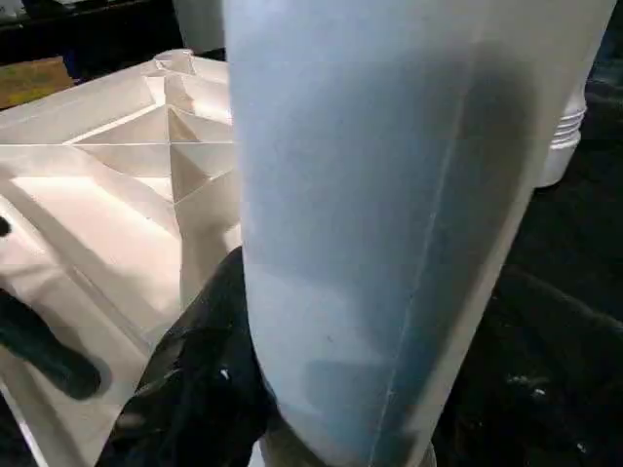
From pixel (340,323) to the leg at pixel (391,223) it is 0.7 in.
From pixel (350,451) to pixel (333,244) it is 1.8 in.
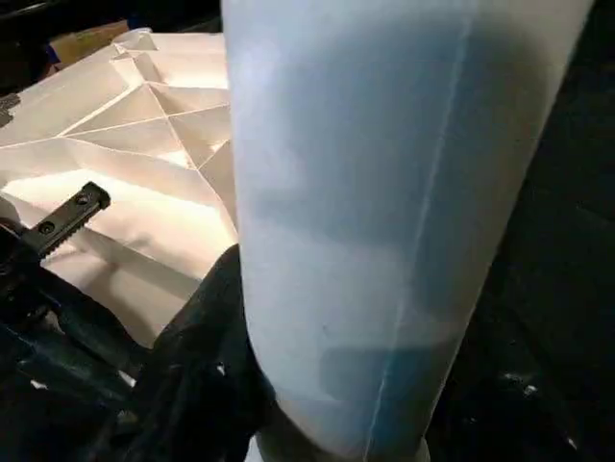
From the leg at pixel (383,193) to pixel (213,368) it is 1.7 in.
From pixel (462,380) to pixel (429,149) it is 1.8 in.
